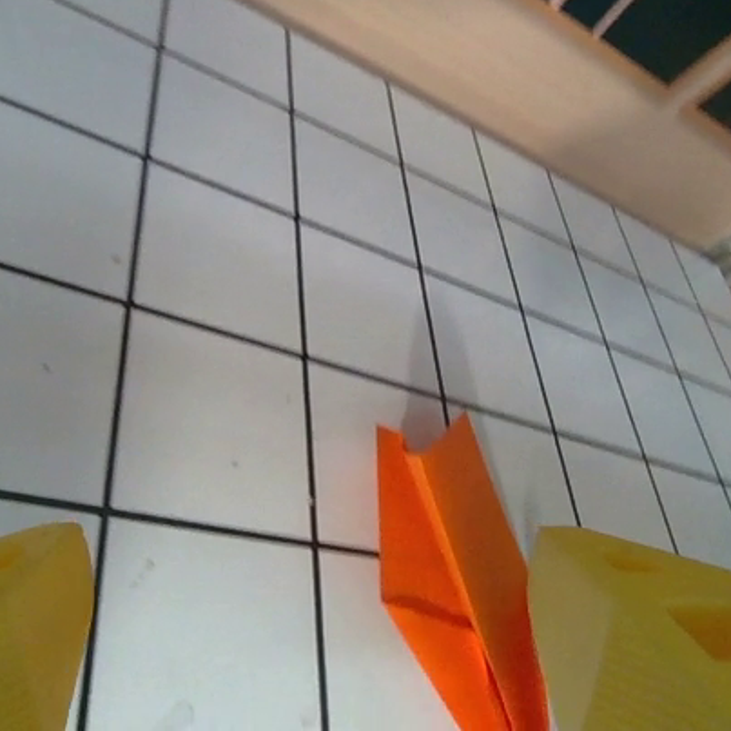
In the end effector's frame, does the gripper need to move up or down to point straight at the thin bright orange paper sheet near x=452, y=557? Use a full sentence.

In gripper coordinates, pointing straight at the thin bright orange paper sheet near x=452, y=557 requires the gripper to move down.

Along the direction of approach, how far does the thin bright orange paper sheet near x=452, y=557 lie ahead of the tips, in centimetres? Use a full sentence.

Measured along the approach axis, the fingertips are short of the thin bright orange paper sheet near x=452, y=557 by 18.4 centimetres.

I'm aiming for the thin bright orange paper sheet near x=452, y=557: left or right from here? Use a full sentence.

From the hand's current position, the thin bright orange paper sheet near x=452, y=557 is to the right.

